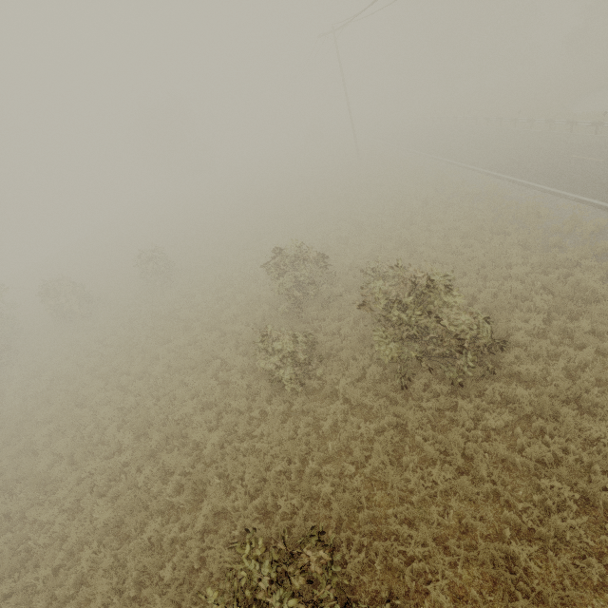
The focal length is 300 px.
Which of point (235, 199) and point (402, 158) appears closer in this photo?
point (402, 158)

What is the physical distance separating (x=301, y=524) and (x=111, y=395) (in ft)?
35.1

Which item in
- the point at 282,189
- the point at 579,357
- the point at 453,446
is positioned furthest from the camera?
the point at 282,189

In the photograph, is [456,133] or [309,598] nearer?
[309,598]

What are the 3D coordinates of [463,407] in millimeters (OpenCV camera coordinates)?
(4310, 2792, 8234)

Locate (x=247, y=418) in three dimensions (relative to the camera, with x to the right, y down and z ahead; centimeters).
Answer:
(-192, 388, 1030)

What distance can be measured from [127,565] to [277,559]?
5.03 m

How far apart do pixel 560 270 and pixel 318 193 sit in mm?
21940

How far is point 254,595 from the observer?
5.38 meters

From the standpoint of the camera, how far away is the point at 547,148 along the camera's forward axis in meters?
20.5

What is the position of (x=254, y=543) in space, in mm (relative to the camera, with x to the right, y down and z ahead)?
(-788, 3788, 4801)

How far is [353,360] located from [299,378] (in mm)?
2080

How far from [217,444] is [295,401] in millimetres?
2760

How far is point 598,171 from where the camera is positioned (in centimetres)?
1593

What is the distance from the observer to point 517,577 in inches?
216

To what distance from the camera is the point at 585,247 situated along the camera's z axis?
11.1 metres

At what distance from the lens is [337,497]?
7.41m

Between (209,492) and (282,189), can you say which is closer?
(209,492)

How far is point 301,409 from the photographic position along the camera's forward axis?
393 inches

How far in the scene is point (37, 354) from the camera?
1916cm

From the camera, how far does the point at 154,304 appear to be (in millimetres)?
20312

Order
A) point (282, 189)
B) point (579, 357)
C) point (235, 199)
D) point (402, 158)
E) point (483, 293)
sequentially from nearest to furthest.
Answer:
point (579, 357)
point (483, 293)
point (402, 158)
point (282, 189)
point (235, 199)
